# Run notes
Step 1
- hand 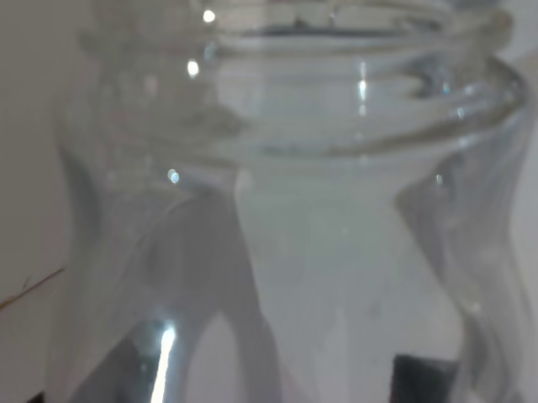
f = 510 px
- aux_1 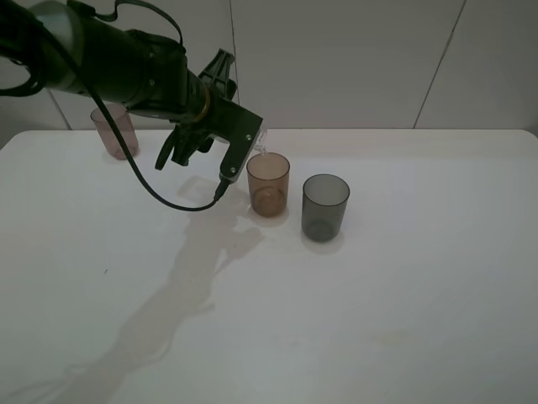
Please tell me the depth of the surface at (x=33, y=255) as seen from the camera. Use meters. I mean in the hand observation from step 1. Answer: 0.28 meters
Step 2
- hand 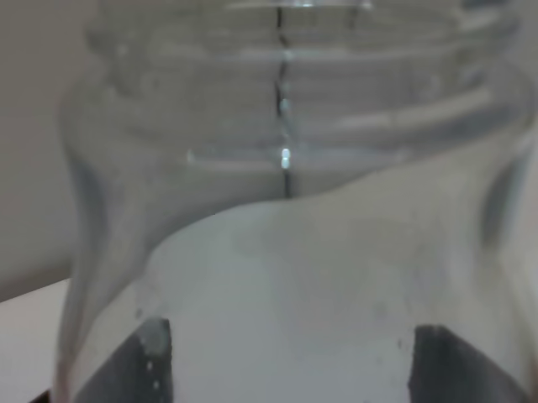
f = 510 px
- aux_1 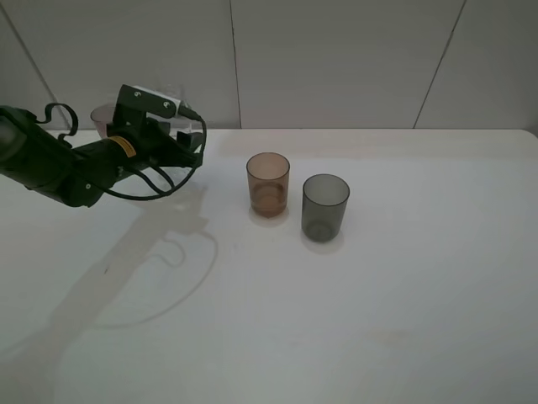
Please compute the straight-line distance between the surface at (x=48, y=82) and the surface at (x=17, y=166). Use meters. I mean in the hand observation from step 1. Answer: 0.05 meters
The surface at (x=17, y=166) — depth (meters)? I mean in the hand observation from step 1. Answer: 0.28 meters
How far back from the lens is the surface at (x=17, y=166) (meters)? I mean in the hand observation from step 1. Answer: 0.28 meters
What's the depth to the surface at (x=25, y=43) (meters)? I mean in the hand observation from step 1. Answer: 0.29 meters
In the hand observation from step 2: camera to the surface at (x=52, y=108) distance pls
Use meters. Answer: 0.26 meters
